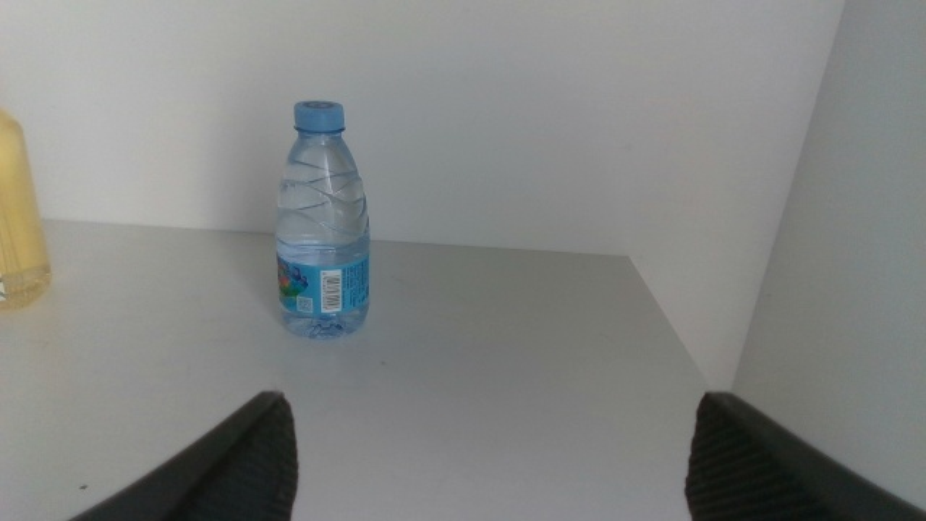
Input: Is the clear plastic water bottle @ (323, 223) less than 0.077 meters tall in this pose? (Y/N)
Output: N
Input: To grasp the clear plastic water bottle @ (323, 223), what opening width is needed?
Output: about 0.062 meters
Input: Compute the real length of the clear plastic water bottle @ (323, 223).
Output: about 0.170 meters
